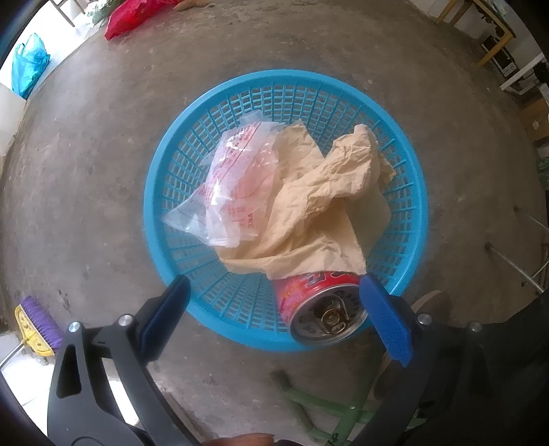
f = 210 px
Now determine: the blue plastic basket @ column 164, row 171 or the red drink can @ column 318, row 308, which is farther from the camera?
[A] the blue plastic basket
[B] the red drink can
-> A
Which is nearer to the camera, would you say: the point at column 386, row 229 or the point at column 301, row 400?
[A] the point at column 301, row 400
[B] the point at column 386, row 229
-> B
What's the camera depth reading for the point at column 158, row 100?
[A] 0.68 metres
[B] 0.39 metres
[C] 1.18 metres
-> B
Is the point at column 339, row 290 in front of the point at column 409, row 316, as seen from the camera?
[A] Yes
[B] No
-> B
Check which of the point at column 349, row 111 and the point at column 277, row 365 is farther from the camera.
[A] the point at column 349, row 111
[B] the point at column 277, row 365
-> B
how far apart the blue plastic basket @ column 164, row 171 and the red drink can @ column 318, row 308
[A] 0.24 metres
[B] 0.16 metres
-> B
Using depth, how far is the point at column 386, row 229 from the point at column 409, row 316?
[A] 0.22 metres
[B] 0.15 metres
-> B
